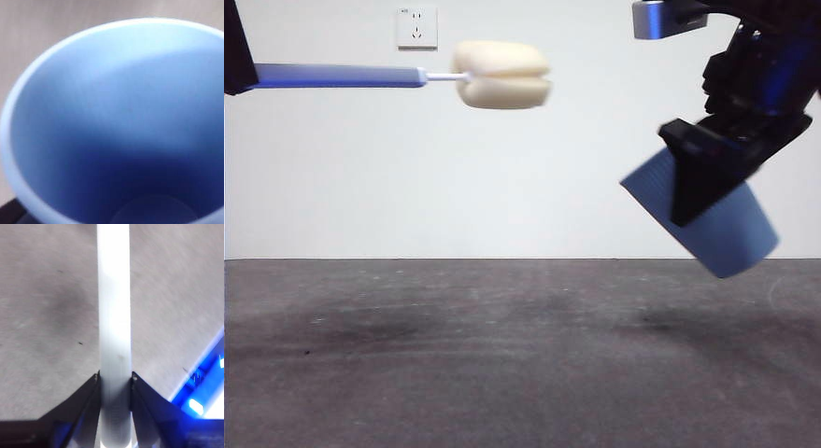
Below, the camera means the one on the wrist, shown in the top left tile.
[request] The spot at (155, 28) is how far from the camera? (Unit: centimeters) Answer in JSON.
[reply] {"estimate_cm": 10.7}
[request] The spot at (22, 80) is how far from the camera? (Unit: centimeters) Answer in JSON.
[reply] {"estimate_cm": 9.4}
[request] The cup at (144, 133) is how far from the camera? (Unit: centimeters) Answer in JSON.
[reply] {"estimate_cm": 14.4}
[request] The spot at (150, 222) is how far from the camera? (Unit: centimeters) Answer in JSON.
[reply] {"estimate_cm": 16.6}
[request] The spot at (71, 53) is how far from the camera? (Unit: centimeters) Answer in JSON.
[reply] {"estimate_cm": 10.6}
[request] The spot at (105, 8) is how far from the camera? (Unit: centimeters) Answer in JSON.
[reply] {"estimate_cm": 27.8}
